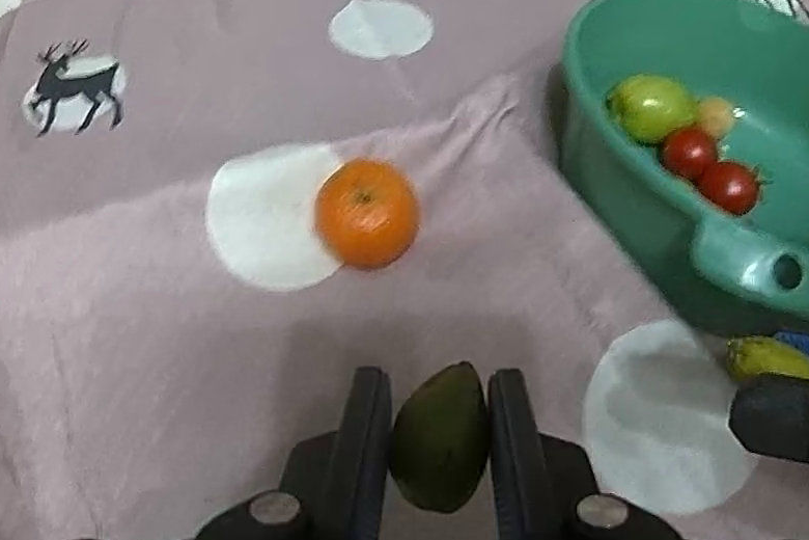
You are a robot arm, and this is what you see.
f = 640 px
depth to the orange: 254 mm
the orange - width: 43 mm
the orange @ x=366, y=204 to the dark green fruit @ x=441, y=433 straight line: 156 mm
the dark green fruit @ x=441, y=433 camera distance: 108 mm
